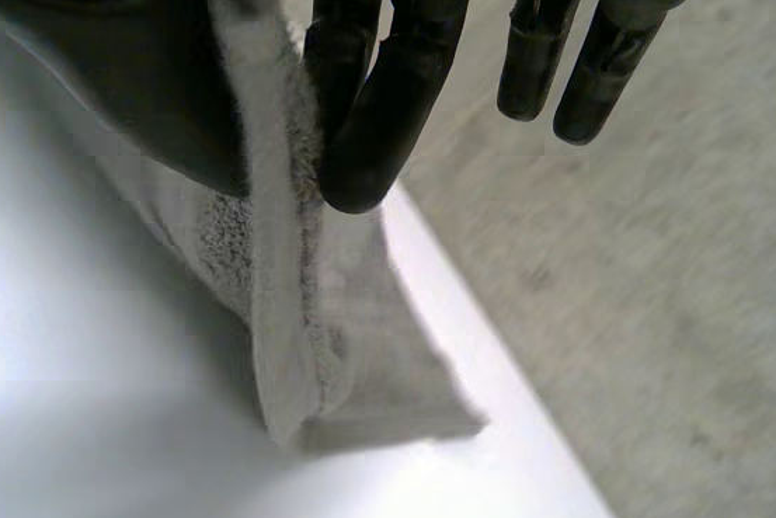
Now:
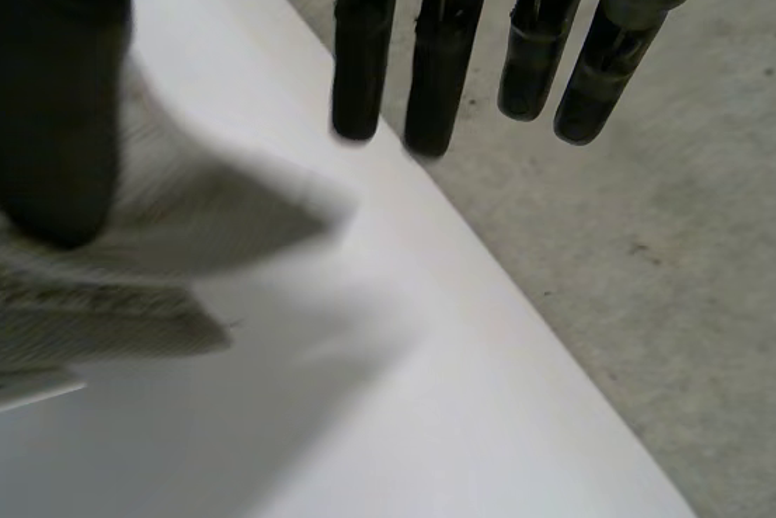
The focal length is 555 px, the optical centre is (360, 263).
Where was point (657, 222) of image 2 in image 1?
[719, 416]
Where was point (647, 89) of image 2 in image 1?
[712, 288]
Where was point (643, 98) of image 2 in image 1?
[708, 296]
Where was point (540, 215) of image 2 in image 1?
[603, 390]
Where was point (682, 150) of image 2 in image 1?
[746, 350]
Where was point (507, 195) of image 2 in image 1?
[571, 366]
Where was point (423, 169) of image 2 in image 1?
[494, 329]
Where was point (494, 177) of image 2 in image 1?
[561, 347]
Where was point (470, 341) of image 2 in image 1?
[519, 511]
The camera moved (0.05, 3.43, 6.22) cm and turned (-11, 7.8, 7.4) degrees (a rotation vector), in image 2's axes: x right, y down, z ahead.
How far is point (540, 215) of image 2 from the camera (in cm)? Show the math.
Match in image 1: (603, 390)
Lens distortion: small
With the camera's turn undone = (603, 390) rotated by (11, -7.8, -7.4) degrees = (520, 253)
Parallax in y = 253 − 215 = 38 px
Pixels from centre = 253 − 263 = -10 px
Depth = (focal length × move down − pixels from centre × move ahead) / parallax = (555 × 3.43 − (-10) × 6.22) / 38 = (1903.65 − (-62.2)) / 38 = 1965.85 / 38 = 51.7 cm
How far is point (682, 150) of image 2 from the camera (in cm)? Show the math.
Match in image 1: (746, 350)
Lens distortion: small
With the camera's turn undone = (746, 350) rotated by (11, -7.8, -7.4) degrees = (643, 199)
Parallax in y = 199 − 150 = 49 px
Pixels from centre = 199 − 263 = -64 px
Depth = (focal length × move down − pixels from centre × move ahead) / parallax = (555 × 3.43 − (-64) × 6.22) / 49 = (1903.65 − (-398.08)) / 49 = 2301.73 / 49 = 47.0 cm
